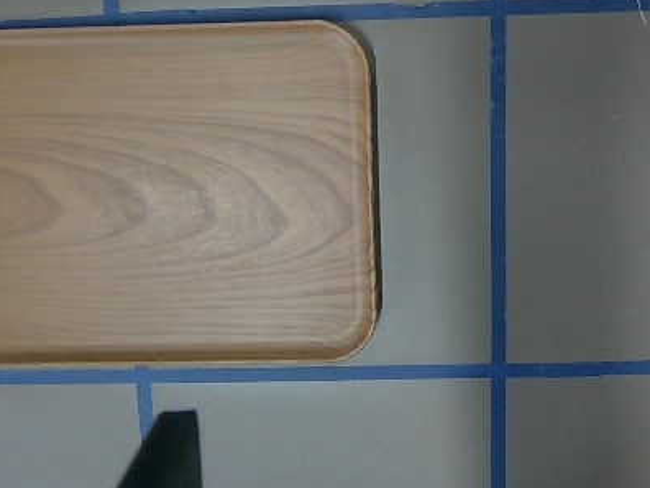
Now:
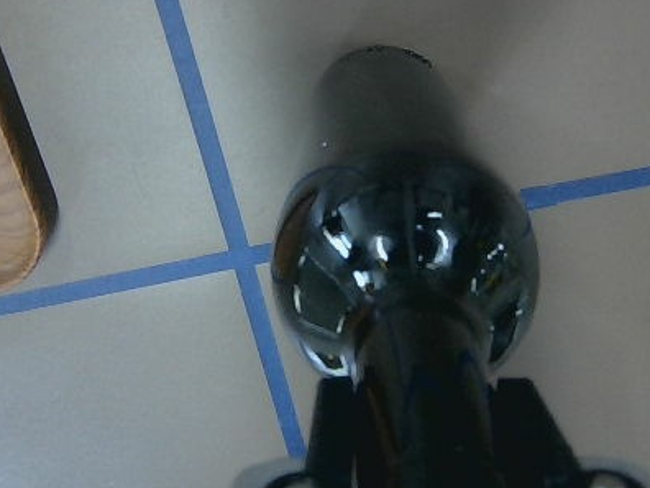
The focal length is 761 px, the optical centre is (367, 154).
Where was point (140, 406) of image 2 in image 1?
[390, 472]
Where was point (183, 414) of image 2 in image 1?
[420, 485]
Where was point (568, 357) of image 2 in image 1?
out of view
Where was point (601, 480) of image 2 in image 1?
on the gripper
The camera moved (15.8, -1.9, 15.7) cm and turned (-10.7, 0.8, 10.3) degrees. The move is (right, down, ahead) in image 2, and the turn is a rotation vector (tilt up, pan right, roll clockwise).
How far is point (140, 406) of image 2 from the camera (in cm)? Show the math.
Match in image 1: (390, 472)
Lens distortion: small
Without the rotation = (390, 472) rotated by (10.7, -0.8, -10.3) degrees = (419, 308)
Shift in x = 419 - 140 = 279 px
Pixels from centre = 419 - 367 = 52 px
Depth = (focal length * move right - pixels from centre * move ahead) / shift = (761 * 15.8 - 52 * 15.7) / 279 = (12023.8 - 816.4) / 279 = 11207.4 / 279 = 40.2 cm
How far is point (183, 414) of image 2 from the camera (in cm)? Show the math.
Match in image 1: (420, 485)
Lens distortion: small
Without the rotation = (420, 485) rotated by (10.7, -0.8, -10.3) degrees = (449, 315)
Shift in x = 449 - 183 = 266 px
Pixels from centre = 449 - 367 = 82 px
Depth = (focal length * move right - pixels from centre * move ahead) / shift = (761 * 15.8 - 82 * 15.7) / 266 = (12023.8 - 1287.4) / 266 = 10736.4 / 266 = 40.4 cm
